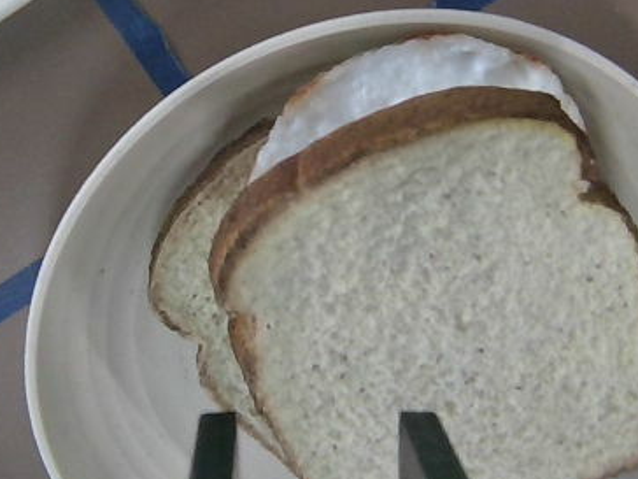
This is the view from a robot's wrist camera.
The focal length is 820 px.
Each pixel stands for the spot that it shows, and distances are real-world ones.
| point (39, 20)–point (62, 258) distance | 2.4 inches |
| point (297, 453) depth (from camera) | 8.7 inches |
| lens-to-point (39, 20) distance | 8.0 inches |
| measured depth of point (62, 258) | 8.0 inches |
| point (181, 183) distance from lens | 8.6 inches |
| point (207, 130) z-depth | 8.3 inches |
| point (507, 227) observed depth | 7.5 inches |
